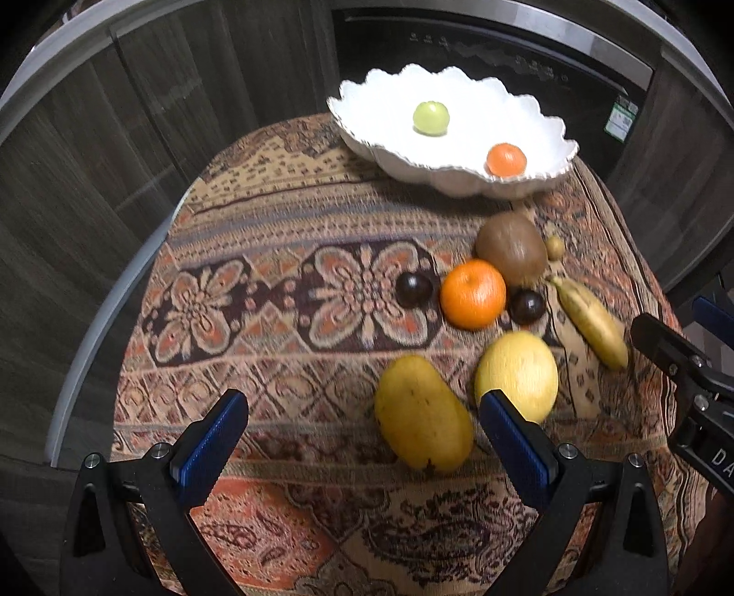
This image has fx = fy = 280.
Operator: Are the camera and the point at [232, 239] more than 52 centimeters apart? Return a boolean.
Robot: False
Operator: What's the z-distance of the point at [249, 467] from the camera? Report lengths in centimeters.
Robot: 16.2 centimeters.
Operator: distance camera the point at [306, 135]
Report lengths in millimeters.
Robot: 331 millimeters.
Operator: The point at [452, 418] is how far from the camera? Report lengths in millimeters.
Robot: 140 millimeters.
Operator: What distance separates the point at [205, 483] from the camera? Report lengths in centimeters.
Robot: 6.6 centimeters.
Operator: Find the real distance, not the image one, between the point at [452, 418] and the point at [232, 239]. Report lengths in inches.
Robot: 9.8 inches.
